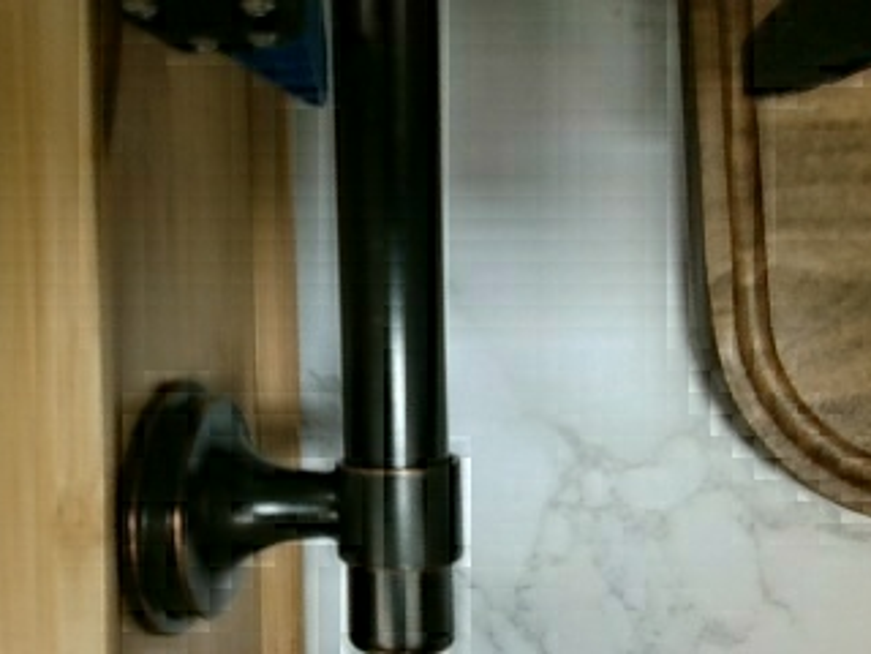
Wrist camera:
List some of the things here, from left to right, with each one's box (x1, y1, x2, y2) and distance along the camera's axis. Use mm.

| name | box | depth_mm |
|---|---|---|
| light wooden board | [103, 27, 302, 654] | 189 |
| dark bronze bar handle | [117, 0, 463, 651] | 156 |

